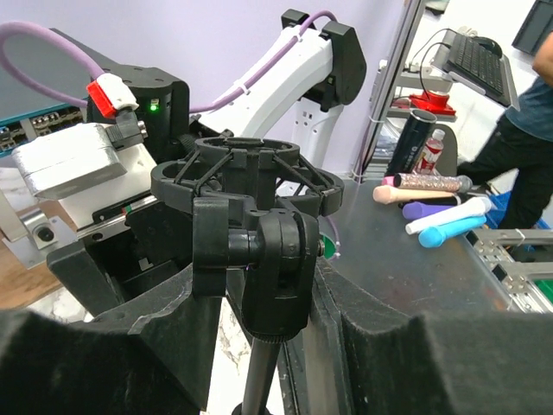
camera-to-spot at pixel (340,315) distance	0.07 metres
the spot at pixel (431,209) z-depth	0.85 metres
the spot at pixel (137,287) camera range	0.23 metres
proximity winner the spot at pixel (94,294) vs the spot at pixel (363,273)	The spot at pixel (94,294)
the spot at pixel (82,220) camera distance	0.20 metres
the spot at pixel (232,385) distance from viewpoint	0.50 metres
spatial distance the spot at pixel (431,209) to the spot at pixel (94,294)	0.82 metres
